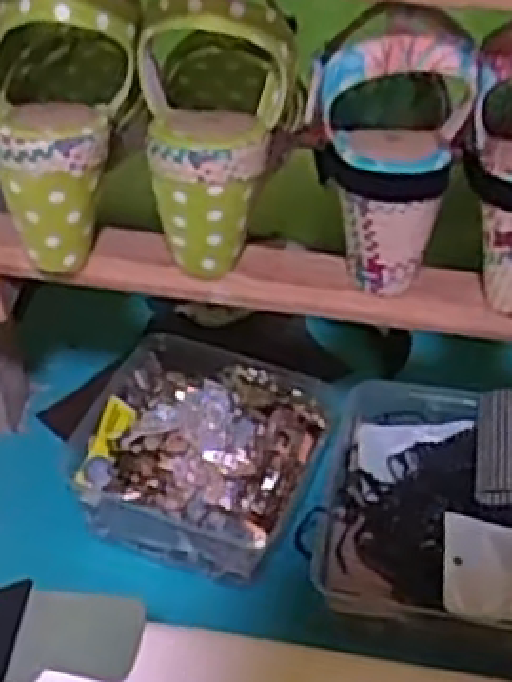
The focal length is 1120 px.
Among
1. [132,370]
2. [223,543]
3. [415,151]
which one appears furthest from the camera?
[132,370]

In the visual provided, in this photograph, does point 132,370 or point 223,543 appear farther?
point 132,370

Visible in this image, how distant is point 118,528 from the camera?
2.543 ft

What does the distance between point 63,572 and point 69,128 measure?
35.7 centimetres

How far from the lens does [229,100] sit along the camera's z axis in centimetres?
72.4

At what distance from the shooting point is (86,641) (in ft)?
1.886

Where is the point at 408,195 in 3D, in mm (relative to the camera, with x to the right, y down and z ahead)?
(75, -71, 558)

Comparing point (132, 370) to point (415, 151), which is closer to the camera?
point (415, 151)

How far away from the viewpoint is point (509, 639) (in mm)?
690

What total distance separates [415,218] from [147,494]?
0.288 m

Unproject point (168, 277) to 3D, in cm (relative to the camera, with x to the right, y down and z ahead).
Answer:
(-5.0, -3.5, 63.8)

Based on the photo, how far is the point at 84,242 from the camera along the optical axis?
24.43 inches

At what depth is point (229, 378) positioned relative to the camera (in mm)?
826

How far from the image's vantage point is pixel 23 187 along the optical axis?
1.891ft

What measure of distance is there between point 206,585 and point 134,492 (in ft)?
0.302

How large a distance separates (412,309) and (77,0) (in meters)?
0.235

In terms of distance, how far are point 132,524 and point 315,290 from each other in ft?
0.791

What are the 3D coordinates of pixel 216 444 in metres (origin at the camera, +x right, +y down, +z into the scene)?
(-0.028, 0.072, 0.767)

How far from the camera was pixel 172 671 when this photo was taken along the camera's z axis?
1.835ft

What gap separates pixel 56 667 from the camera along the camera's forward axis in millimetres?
562

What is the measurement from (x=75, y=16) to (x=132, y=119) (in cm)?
12.9

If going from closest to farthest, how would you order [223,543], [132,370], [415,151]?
[415,151]
[223,543]
[132,370]
